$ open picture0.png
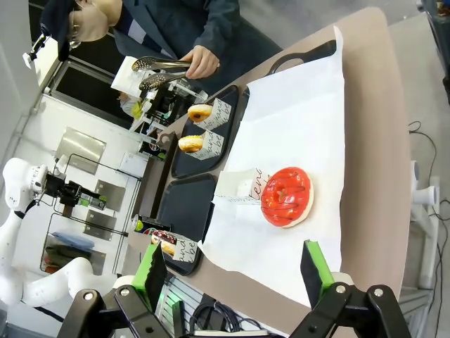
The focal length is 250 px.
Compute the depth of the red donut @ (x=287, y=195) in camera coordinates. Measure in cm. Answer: 36.2 cm
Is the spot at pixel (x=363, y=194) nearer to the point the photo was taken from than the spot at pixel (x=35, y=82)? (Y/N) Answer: Y
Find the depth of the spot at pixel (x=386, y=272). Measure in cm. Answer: 23.8 cm
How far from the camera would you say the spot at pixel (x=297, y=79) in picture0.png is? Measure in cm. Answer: 46.9 cm
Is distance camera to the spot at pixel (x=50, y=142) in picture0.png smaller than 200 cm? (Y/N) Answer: N
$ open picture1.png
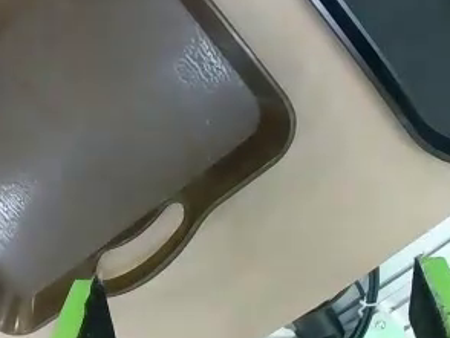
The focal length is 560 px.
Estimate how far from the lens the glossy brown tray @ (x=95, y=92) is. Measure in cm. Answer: 36.5 cm
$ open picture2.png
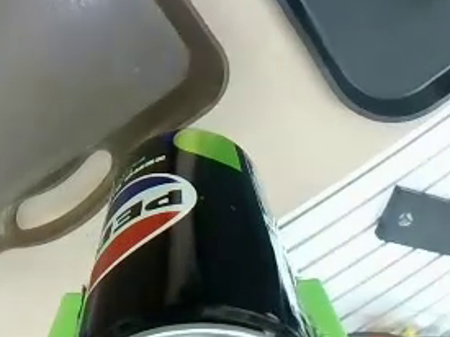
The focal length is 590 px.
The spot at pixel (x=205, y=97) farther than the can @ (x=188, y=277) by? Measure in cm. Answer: 25.8 cm
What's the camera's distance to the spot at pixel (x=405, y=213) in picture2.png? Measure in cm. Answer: 62.7 cm
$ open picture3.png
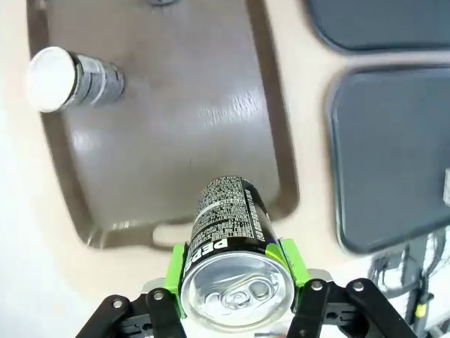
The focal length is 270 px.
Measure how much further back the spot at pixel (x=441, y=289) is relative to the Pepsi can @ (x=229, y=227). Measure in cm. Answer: 43.6 cm
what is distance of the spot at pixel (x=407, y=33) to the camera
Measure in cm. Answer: 27.3 cm
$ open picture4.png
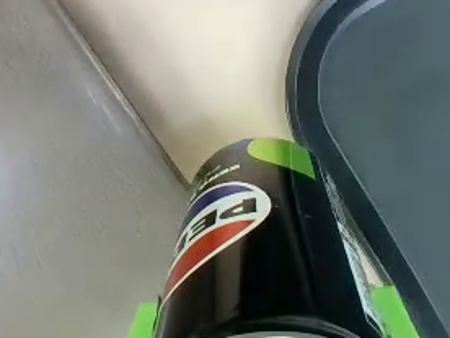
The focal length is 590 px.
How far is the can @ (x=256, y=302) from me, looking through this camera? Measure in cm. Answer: 11.2 cm
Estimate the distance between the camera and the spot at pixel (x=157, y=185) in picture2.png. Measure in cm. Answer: 16.0 cm
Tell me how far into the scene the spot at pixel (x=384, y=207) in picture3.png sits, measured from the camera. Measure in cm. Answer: 33.5 cm
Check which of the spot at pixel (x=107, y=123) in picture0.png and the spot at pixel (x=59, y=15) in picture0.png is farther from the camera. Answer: The spot at pixel (x=107, y=123) in picture0.png
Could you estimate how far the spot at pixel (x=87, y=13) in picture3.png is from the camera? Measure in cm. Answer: 26.9 cm
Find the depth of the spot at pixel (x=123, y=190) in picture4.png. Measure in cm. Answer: 29.1 cm
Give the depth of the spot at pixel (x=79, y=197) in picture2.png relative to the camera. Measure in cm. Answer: 40.0 cm
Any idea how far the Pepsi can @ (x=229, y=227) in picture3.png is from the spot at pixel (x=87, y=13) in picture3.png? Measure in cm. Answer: 31.6 cm
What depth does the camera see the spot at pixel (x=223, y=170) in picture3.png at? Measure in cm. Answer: 32.2 cm
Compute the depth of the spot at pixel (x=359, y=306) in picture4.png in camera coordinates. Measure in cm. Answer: 11.6 cm
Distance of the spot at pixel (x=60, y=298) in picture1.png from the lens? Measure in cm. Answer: 40.3 cm
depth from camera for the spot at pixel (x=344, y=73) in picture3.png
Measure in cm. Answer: 29.1 cm
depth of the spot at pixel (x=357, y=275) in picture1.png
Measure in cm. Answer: 38.6 cm
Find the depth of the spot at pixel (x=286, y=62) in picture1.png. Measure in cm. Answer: 34.7 cm
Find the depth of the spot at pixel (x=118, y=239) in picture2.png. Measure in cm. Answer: 14.3 cm
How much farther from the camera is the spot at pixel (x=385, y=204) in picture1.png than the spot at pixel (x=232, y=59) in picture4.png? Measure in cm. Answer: 10.7 cm
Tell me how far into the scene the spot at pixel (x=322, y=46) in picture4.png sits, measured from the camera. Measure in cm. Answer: 25.2 cm
